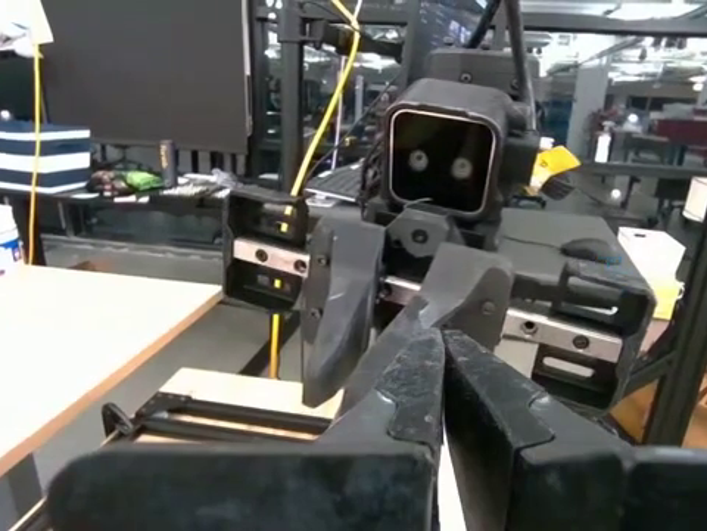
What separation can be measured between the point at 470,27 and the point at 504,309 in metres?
1.141

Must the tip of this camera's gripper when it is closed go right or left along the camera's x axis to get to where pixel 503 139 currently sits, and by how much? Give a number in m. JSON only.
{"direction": "right", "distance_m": 0.038}

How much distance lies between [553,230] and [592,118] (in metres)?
2.600

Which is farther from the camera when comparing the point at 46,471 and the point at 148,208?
the point at 148,208

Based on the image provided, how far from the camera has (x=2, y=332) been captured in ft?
2.835

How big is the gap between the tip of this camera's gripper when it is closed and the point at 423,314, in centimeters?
4.4

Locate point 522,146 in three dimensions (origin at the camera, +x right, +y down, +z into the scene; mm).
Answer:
(65, -46, 180)

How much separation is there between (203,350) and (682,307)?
7.215ft

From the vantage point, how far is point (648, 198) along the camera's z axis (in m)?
3.190

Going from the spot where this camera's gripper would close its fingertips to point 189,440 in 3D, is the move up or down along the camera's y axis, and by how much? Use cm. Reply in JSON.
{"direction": "down", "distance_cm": 23.8}

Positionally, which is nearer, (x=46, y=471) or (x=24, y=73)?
(x=46, y=471)

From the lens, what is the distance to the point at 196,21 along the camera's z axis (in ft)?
9.641

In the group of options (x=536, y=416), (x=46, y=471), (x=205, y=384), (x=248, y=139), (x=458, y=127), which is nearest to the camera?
(x=536, y=416)

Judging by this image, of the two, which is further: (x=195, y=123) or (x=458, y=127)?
(x=195, y=123)

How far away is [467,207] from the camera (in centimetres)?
19.5

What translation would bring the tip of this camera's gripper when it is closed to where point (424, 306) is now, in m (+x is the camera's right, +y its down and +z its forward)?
(0.006, -0.007, 0.047)

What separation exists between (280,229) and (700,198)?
3139 millimetres

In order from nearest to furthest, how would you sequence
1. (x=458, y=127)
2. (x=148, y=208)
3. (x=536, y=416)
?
(x=536, y=416)
(x=458, y=127)
(x=148, y=208)

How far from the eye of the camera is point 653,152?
10.520 feet

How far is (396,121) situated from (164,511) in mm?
169

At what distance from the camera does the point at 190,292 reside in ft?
3.471

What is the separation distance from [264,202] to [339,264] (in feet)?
0.184

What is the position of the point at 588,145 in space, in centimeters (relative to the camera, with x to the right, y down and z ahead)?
(167.3, -85.5, 327.1)

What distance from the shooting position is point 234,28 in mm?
2932

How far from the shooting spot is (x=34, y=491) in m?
0.622

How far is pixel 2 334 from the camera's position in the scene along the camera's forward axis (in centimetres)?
86.4

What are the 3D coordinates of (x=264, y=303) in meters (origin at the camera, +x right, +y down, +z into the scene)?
(-0.042, 0.018, 0.230)
